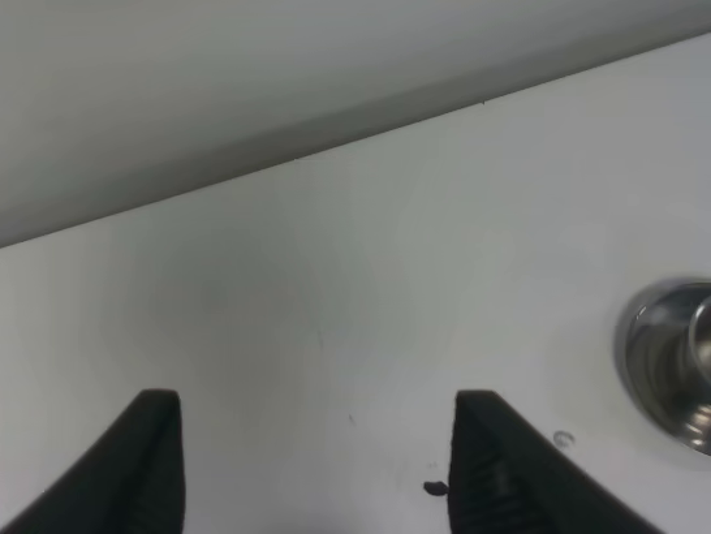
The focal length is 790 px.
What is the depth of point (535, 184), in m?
0.52
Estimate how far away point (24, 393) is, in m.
0.46
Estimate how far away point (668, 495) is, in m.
0.42
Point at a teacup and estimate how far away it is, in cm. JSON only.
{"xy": [669, 358], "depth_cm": 45.5}
